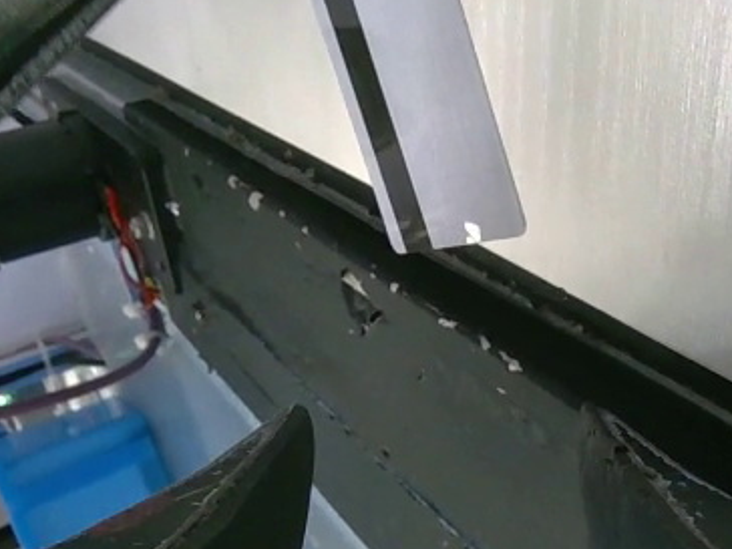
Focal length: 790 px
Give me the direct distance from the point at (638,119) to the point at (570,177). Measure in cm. 2.0 centimeters
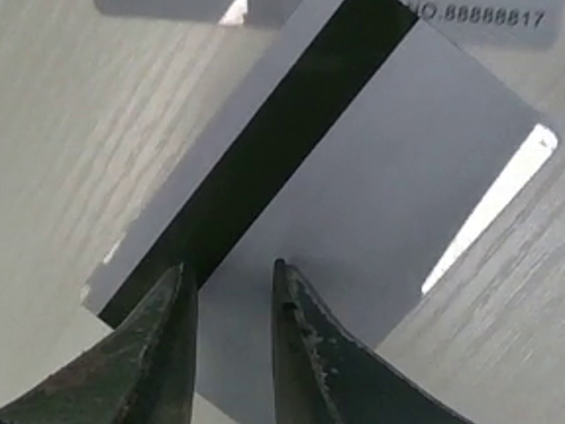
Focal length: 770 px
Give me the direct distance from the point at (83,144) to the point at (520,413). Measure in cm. 10.2 centimeters
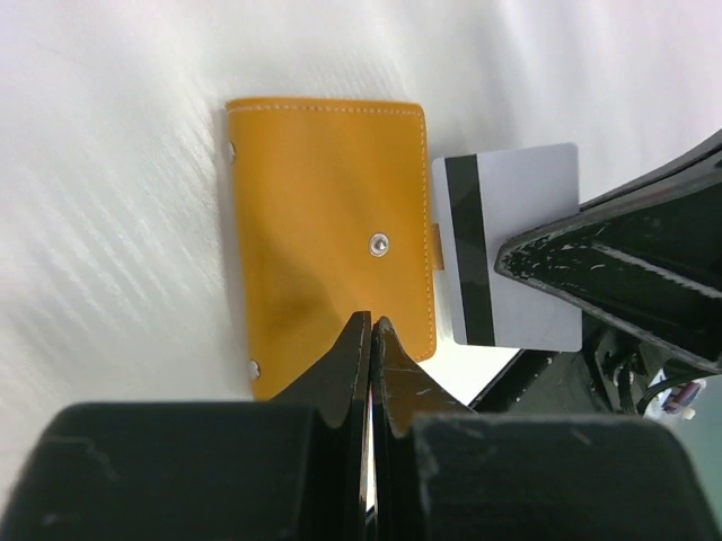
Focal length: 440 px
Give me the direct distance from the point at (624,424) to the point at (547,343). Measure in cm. 16.0 centimeters
